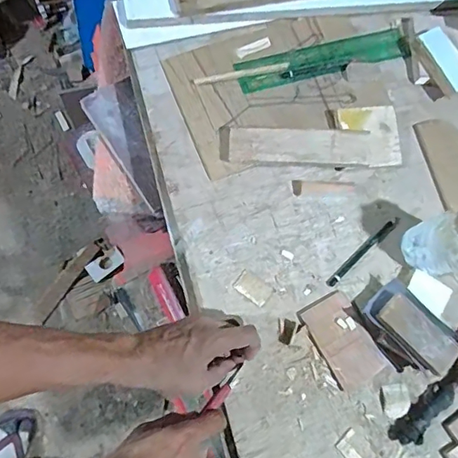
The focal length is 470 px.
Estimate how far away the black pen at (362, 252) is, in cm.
58.0
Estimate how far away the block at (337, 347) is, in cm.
54.9
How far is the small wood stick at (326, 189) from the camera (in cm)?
58.9
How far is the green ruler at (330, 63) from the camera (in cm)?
64.6
